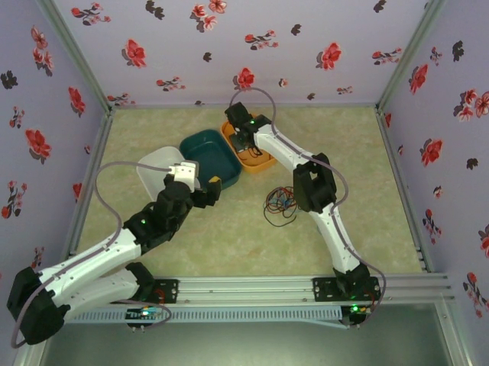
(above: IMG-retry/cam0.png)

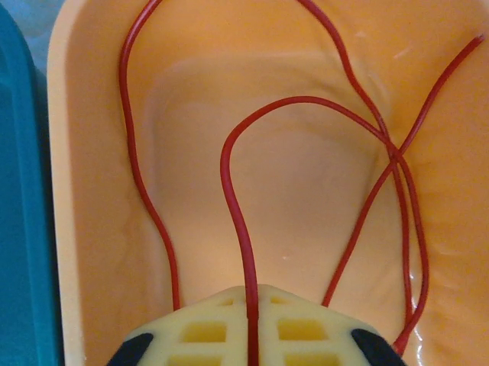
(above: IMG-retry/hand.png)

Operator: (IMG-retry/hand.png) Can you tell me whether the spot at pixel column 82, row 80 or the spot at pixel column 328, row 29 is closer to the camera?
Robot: the spot at pixel column 82, row 80
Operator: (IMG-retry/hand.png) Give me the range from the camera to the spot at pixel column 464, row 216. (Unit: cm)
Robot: 13.1 cm
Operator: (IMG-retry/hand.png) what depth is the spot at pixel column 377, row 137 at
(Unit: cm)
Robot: 16.5 cm
